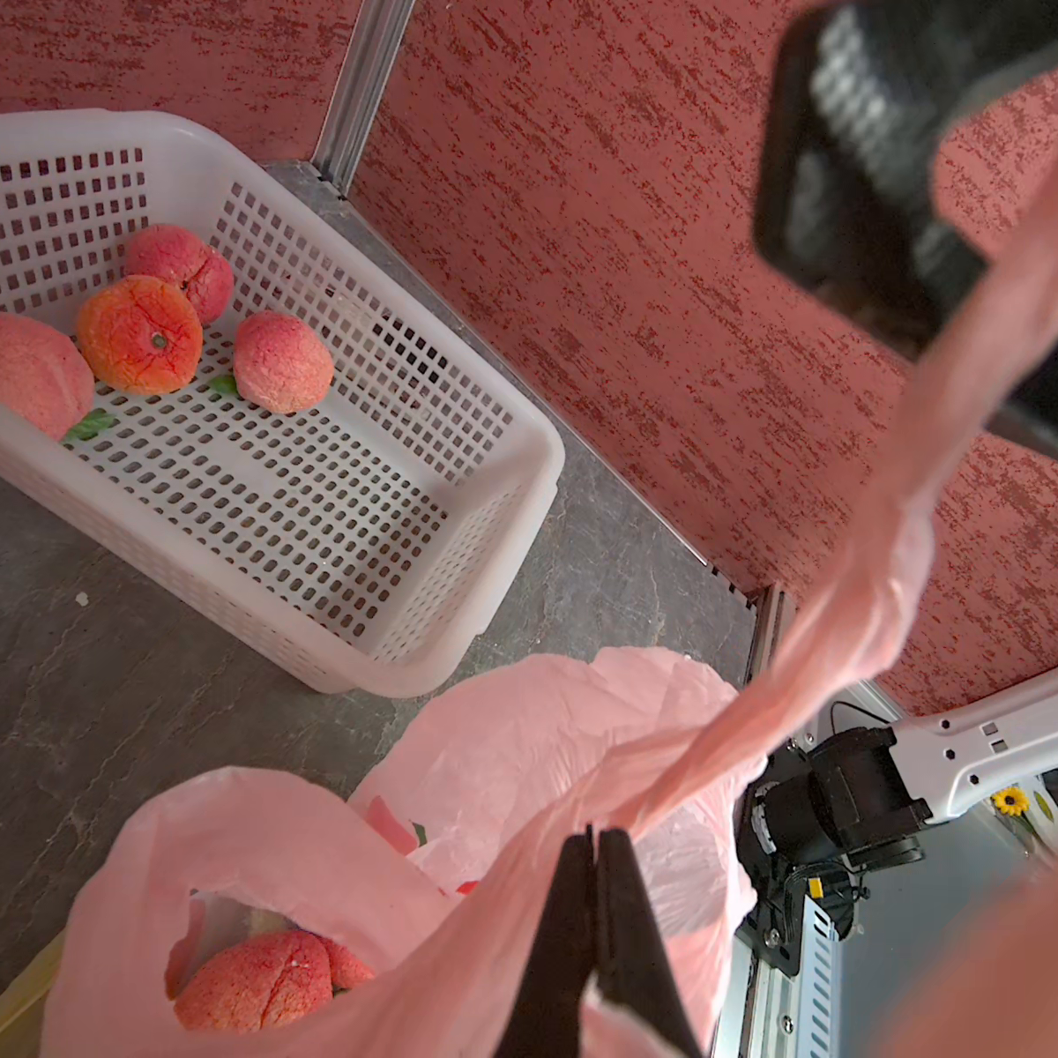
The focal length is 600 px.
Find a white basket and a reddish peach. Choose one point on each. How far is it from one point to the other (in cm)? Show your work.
White basket: at (340, 526), depth ≈ 42.8 cm
Reddish peach: at (11, 354), depth ≈ 29.1 cm
Offset across the image ≈ 13.0 cm
Depth offset = 42.8 - 29.1 = 13.7 cm
Straight-line distance = sqrt(offset across the image^2 + depth offset^2) = sqrt(13.0^2 + 13.7^2) = 18.9 cm
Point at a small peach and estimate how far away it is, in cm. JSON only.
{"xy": [140, 332], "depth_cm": 35.2}
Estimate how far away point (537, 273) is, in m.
0.701
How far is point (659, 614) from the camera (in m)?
0.602
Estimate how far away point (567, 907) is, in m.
0.077
